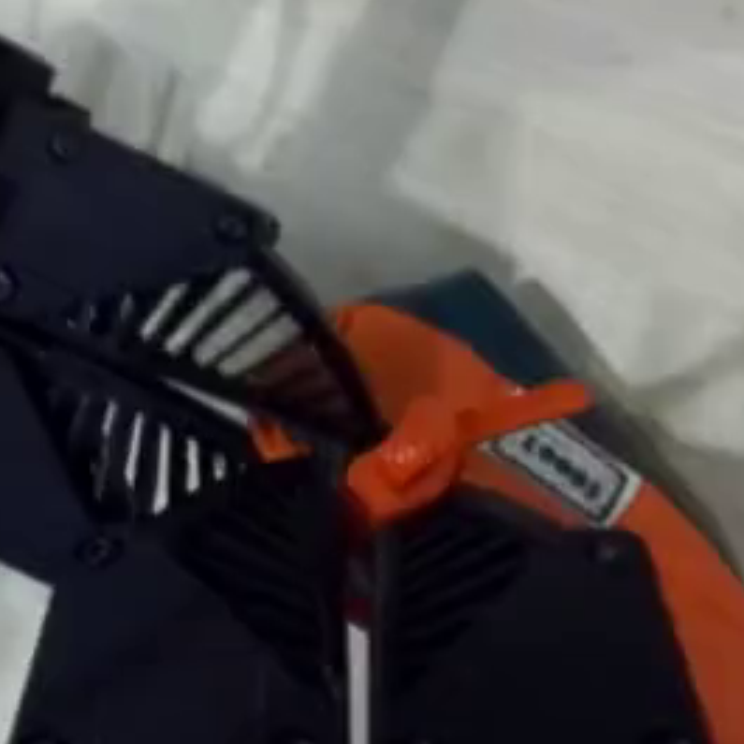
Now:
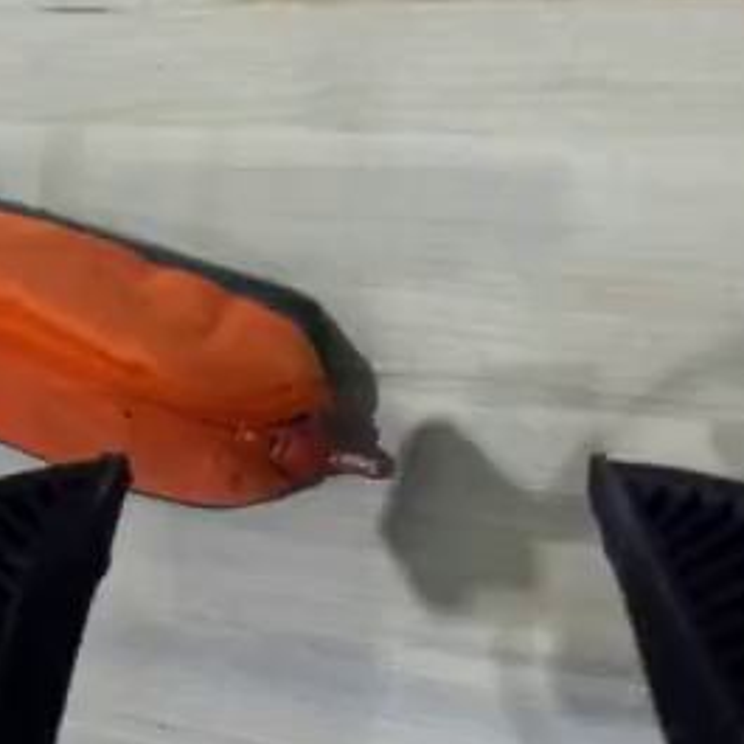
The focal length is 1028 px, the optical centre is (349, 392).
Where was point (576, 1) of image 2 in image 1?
out of view
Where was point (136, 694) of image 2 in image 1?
out of view
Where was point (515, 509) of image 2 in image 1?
out of view
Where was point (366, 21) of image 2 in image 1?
out of view
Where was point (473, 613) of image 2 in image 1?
out of view
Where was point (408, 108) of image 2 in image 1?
out of view
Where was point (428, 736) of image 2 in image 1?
out of view
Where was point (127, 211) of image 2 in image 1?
out of view
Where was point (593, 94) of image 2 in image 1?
out of view
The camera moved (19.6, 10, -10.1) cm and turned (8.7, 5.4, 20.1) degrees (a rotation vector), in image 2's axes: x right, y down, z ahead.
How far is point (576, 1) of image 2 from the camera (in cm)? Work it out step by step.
In image 1: out of view, so can't triangulate
Depth by eye: about 34.6 cm
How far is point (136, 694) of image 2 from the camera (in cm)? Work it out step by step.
In image 1: out of view, so can't triangulate
Depth by eye: about 39.7 cm
